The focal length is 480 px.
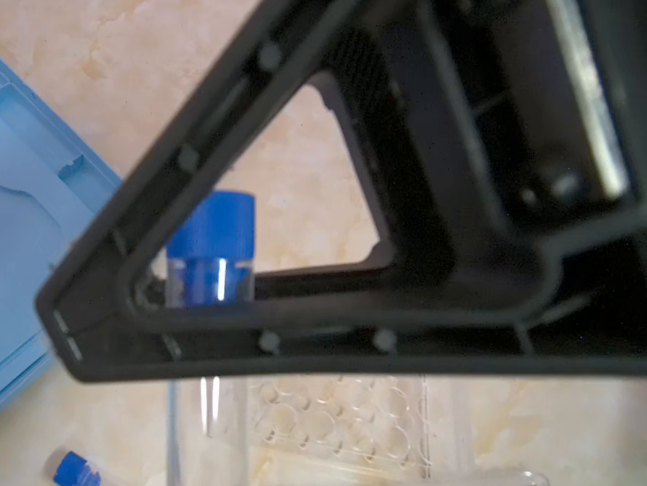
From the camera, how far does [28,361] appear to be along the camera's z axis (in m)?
0.219

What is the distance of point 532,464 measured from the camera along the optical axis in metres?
0.301

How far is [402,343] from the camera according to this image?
0.228 ft

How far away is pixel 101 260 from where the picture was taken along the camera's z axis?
0.214 ft

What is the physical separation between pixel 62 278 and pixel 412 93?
0.053 metres

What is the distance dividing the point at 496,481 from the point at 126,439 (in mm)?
207

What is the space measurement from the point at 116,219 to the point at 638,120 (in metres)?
0.060

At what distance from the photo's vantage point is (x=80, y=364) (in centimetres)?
6.6

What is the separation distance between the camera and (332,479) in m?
0.254

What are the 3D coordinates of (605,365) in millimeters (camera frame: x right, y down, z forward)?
(32, 14, 65)

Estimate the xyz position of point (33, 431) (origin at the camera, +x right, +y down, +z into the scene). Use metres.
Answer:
(-0.146, 0.089, 0.210)

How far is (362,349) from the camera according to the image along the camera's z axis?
0.069 m

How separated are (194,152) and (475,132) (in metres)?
0.035

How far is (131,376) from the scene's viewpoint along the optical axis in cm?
6.7

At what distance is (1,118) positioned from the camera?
0.943 feet

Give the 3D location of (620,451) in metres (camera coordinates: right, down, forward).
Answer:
(0.172, 0.119, 0.327)

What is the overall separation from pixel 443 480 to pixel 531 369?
0.239 m

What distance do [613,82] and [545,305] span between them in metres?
0.024
